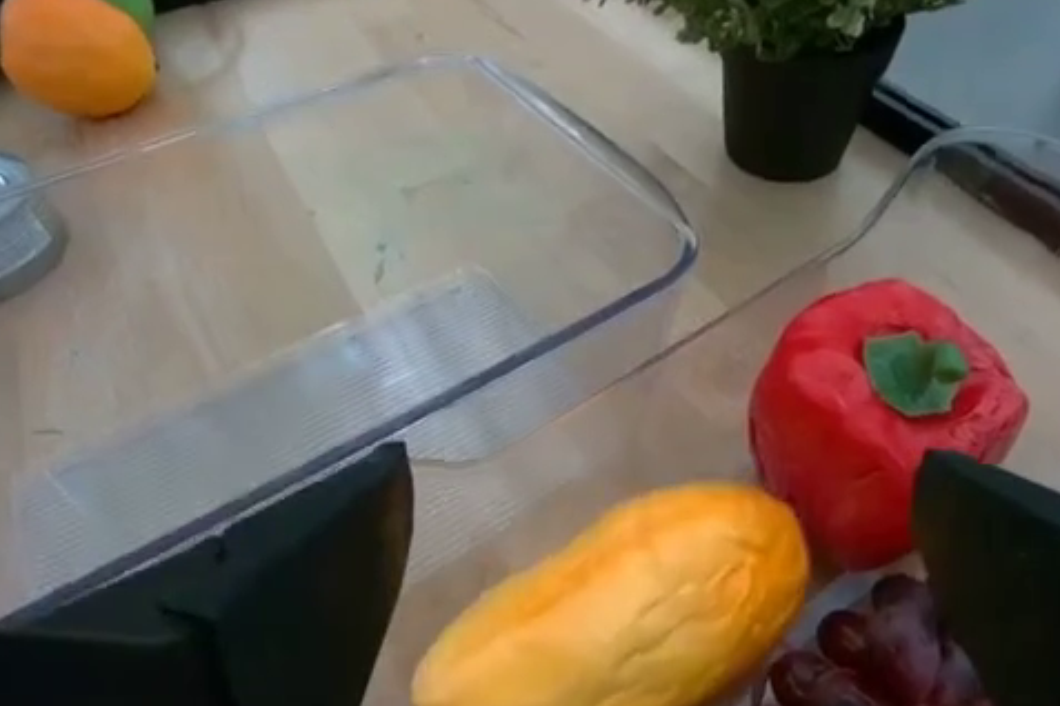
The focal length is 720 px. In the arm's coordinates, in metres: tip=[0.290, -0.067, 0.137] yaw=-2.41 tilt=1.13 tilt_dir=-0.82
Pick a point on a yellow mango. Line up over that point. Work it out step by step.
Yellow mango: pixel (621, 611)
Going straight down, the gripper lands at: (654, 683)
Error right in the image ~ -0.008 m
Error up in the image ~ 0.015 m
Image right, in the arm's axes = (cos(yaw), sin(yaw)) = (cos(-2.41), sin(-2.41)) = (-0.744, -0.668)
Image up, in the arm's axes = (-sin(yaw), cos(yaw)) = (0.668, -0.744)
Move = error right * image right + error up * image up = -0.008 * (-0.744, -0.668) + 0.015 * (0.668, -0.744) = (0.016, -0.006) m
Target = tip + move = (0.290, -0.067) + (0.016, -0.006) = (0.306, -0.073) m
Distance to move = sqrt(0.016**2 + (-0.006)**2) = 0.017 m
Lined up before the move (within 0.02 m)? 0.017 < 0.02, so yes
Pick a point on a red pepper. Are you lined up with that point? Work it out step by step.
Red pepper: pixel (887, 414)
Going straight down, the gripper lands at: (654, 683)
Error right in the image ~ 0.065 m
Error up in the image ~ 0.059 m
Image right, in the arm's axes = (cos(yaw), sin(yaw)) = (cos(-2.41), sin(-2.41)) = (-0.744, -0.668)
Image up, in the arm's axes = (-sin(yaw), cos(yaw)) = (0.668, -0.744)
Move = error right * image right + error up * image up = 0.065 * (-0.744, -0.668) + 0.059 * (0.668, -0.744) = (-0.009, -0.087) m
Target = tip + move = (0.290, -0.067) + (-0.009, -0.087) = (0.281, -0.154) m
Distance to move = sqrt((-0.009)**2 + (-0.087)**2) = 0.087 m
Lined up (within 0.02 m)? 0.087 >= 0.02, so no
